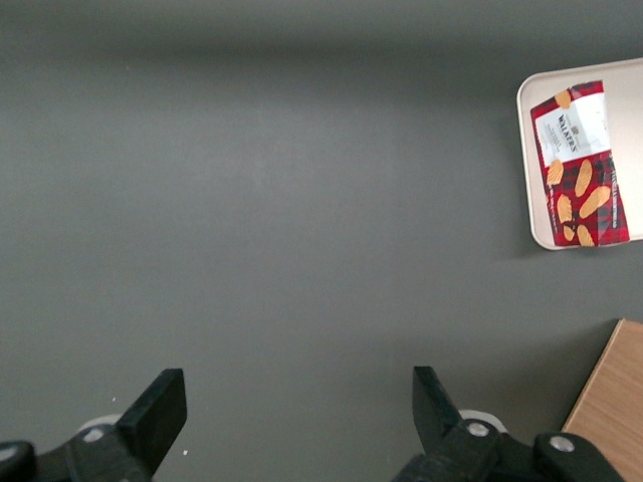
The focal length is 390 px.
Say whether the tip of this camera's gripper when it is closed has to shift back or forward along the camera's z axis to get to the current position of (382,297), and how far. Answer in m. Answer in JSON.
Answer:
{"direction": "forward", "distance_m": 0.455}

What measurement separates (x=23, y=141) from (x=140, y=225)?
0.244m

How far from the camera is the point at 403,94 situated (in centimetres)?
60.4

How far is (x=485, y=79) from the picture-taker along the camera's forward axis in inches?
23.46

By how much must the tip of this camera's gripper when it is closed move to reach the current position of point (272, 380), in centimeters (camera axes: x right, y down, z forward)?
(-7.2, 16.6, 47.2)

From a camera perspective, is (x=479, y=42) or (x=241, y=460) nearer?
(x=479, y=42)

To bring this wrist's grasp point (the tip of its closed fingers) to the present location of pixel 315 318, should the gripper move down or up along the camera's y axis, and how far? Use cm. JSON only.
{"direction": "down", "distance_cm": 6.4}

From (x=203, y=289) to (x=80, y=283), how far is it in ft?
0.695

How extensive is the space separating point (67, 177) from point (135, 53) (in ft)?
0.761

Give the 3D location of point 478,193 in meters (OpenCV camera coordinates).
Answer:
(0.239, -0.082, 0.603)

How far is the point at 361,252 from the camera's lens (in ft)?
2.026

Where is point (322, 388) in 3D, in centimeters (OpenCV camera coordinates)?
(-0.4, 23.0, 63.1)

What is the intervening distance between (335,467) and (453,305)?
1.074 feet

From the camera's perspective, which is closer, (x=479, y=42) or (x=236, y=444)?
(x=479, y=42)

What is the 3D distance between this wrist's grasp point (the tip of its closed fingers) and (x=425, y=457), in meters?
0.085

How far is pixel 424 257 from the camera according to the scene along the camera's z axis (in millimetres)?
612

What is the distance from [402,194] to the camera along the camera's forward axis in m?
0.610

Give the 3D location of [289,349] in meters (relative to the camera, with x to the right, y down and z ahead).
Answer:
(-0.056, 0.168, 0.631)

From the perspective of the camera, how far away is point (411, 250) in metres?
0.613

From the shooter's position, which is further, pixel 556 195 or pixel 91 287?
pixel 91 287

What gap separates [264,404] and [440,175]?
46.4 cm

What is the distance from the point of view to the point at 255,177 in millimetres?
624

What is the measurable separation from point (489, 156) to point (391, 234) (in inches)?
7.62

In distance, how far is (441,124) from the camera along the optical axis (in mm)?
603

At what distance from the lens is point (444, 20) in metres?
0.596
